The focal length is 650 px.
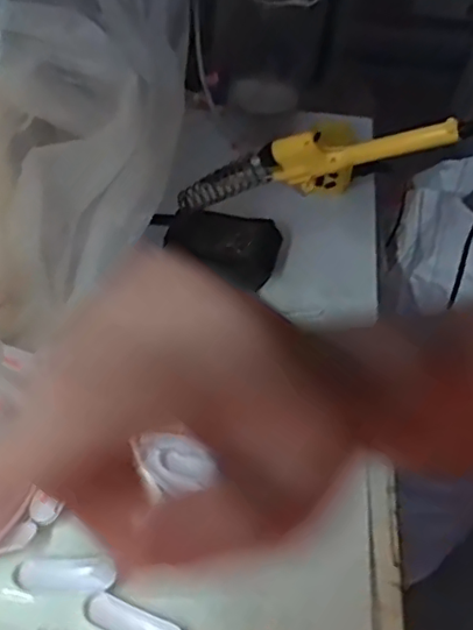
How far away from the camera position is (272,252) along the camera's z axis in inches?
25.38

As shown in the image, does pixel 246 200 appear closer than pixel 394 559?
No

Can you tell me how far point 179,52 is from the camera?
42.1cm

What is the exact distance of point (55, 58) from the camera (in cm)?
36.4

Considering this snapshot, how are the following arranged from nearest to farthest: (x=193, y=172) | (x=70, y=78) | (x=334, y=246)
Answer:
1. (x=70, y=78)
2. (x=334, y=246)
3. (x=193, y=172)

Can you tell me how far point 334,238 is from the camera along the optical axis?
0.697m

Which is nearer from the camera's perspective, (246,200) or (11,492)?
(11,492)

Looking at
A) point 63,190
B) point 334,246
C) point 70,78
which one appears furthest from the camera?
point 334,246

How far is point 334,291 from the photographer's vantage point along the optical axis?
0.664 m

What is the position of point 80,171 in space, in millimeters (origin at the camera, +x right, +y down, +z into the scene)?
(-103, -94, 432)

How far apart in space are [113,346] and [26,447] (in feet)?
0.348

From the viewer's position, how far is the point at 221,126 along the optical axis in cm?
81.2

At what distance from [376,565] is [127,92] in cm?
35.3

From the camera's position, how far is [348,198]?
727 millimetres

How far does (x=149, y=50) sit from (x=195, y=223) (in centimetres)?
26.0

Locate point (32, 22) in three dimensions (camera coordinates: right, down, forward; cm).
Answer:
(-11.2, -15.7, 35.9)

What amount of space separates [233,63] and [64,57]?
1.776 ft

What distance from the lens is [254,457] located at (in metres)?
0.160

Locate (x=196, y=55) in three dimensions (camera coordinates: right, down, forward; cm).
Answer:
(-5.2, -31.8, 83.3)

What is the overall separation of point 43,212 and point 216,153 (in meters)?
0.395

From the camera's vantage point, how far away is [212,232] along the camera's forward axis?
2.117 feet

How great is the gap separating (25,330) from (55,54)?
0.223 meters

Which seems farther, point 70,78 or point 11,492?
point 11,492
